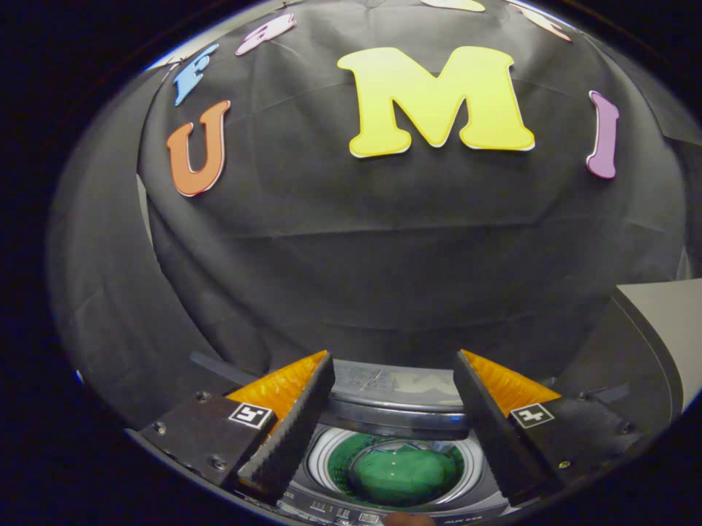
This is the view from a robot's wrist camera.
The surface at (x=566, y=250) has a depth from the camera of 36.8 centimetres.
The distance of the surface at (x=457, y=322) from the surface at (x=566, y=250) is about 35.2 centimetres.
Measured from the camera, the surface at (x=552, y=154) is 28.4 centimetres away.
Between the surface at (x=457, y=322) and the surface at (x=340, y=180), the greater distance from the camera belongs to the surface at (x=457, y=322).
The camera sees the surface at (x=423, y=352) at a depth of 62.6 centimetres.
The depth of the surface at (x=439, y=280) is 50.1 centimetres.
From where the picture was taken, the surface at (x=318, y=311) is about 65.2 centimetres away.
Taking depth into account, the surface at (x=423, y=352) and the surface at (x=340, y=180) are 57.4 centimetres apart.
